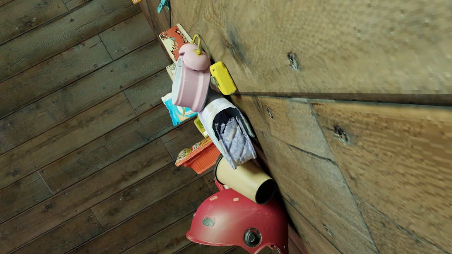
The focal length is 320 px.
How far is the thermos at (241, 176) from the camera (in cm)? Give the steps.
Opposite edges: (215, 161), (274, 193)
Real size across the line of sight ≈ 14.8 cm
Apparent size = √((274 - 215)² + (193 - 161)²) = 67 px
Depth = focal length × real size / apparent size = 320 × 14.8 / 67 = 70.7 cm
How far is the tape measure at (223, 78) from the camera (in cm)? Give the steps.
Opposite edges: (213, 63), (230, 94)
Real size across the line of sight ≈ 6.1 cm
Apparent size = √((230 - 213)² + (94 - 63)²) = 35 px
Depth = focal length × real size / apparent size = 320 × 6.1 / 35 = 55.8 cm
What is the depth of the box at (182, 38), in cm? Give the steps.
Opposite edges: (159, 35), (206, 55)
Real size across the line of sight ≈ 12.4 cm
Apparent size = √((206 - 159)² + (55 - 35)²) = 51 px
Depth = focal length × real size / apparent size = 320 × 12.4 / 51 = 77.8 cm
